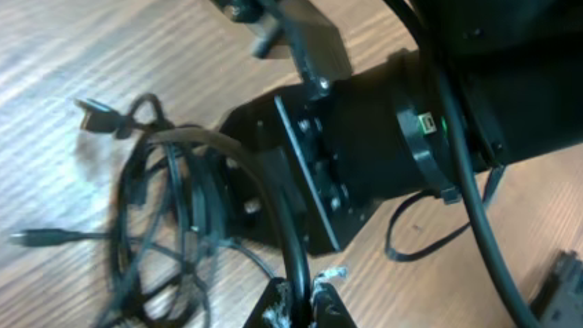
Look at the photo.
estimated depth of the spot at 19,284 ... 0.302 m
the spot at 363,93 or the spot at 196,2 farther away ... the spot at 196,2
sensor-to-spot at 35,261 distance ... 0.308 m
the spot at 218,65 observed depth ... 0.390 m
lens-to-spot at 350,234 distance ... 0.177 m
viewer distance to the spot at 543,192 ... 0.551 m
